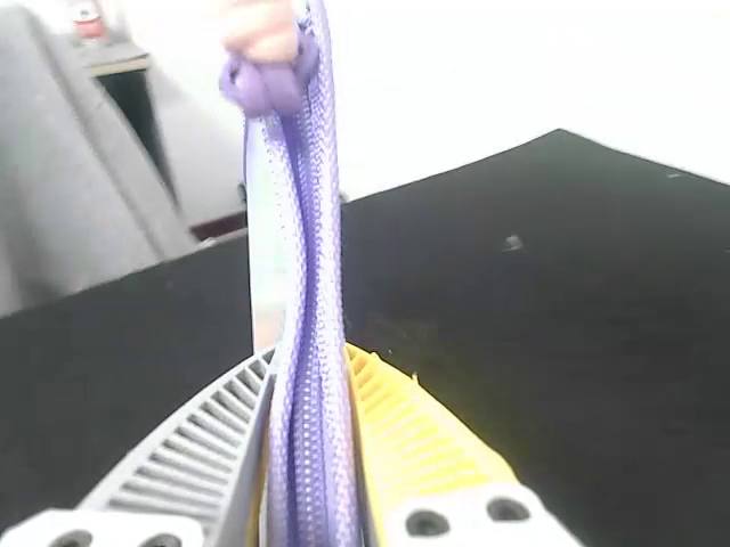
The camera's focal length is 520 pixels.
Euclidean the spot at (366, 396)–the spot at (51, 158) (centimeters)	55.5
the spot at (246, 481) range from camera (centimeters)	9.3
the spot at (318, 450) z-depth (centimeters)	10.6
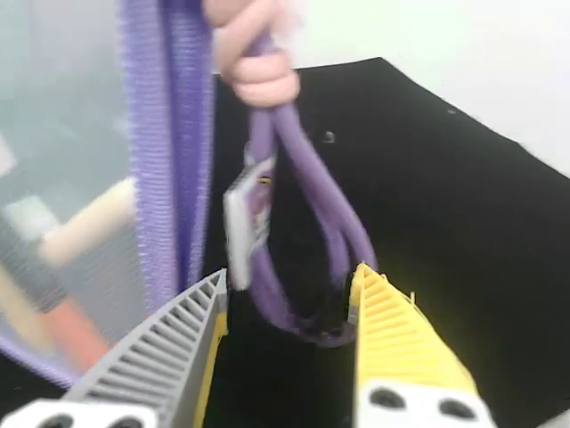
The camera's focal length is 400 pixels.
Euclidean the spot at (499, 66)–the spot at (452, 86) (centimeters)	6.7
the spot at (470, 46) range from camera (centimeters)	59.8
the spot at (445, 86) z-depth (centimeters)	63.2
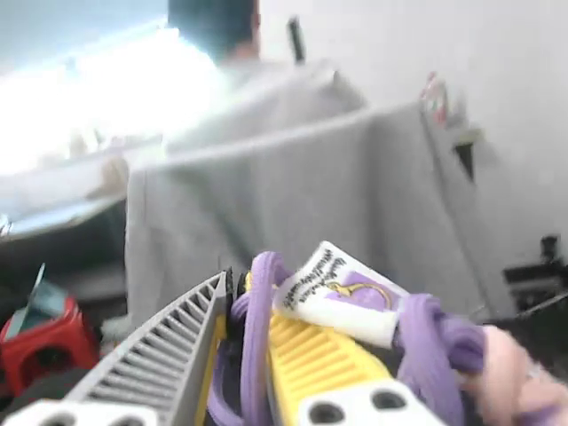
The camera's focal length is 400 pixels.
Euclidean the spot at (399, 275)–the spot at (74, 90) (centimeters)	229.7
the spot at (399, 275) range from camera (centimeters)	57.2
the spot at (72, 43) z-depth (centimeters)	220.3
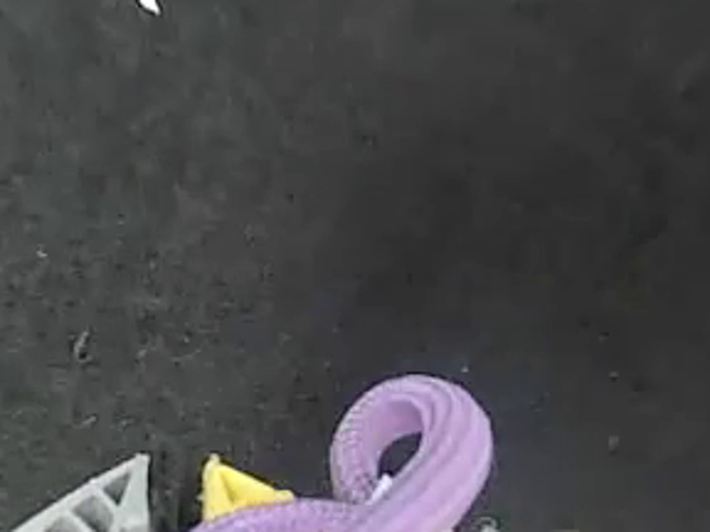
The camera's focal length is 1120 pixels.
Euclidean the spot at (652, 309)–the spot at (77, 48) (centimeters)	9.5
the spot at (602, 316) range from camera (centimeters)	17.6
the spot at (602, 272) z-depth (centimeters)	17.3
